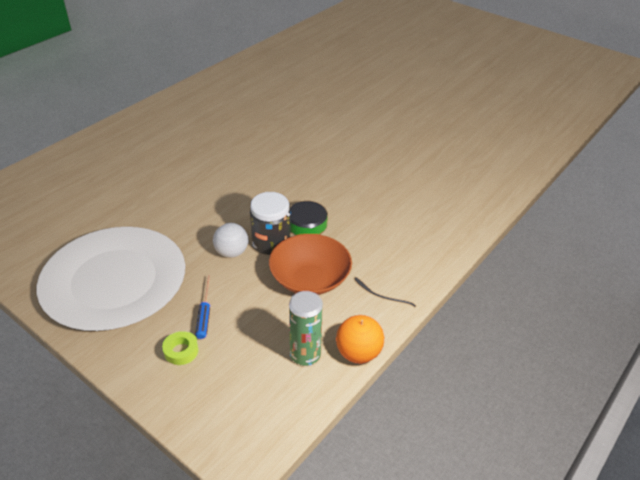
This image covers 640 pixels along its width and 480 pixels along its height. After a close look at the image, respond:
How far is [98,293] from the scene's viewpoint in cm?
117.0

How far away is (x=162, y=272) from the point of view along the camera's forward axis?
1.21 m

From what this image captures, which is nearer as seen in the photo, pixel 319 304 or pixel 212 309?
pixel 319 304

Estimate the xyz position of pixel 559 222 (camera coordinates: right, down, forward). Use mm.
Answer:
(996, -73, 2648)

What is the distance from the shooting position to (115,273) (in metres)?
1.21

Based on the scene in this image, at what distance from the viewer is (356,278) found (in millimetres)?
1207

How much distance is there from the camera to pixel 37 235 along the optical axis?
128.9 cm

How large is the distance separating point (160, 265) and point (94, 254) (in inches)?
5.43

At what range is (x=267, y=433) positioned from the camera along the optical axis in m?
0.97

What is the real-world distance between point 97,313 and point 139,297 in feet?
0.26

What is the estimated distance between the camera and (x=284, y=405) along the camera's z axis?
1007 mm

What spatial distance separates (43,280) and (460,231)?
32.30 inches

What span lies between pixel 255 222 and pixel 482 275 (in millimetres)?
1426

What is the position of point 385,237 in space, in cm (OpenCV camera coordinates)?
(13.4, -0.5, 130.1)

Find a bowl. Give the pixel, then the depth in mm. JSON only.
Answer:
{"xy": [311, 263], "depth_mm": 1236}

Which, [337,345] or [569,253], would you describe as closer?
[337,345]

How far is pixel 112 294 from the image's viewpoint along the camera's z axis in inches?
46.02

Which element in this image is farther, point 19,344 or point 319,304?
point 19,344

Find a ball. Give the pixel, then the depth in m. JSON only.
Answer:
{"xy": [230, 240], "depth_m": 1.205}
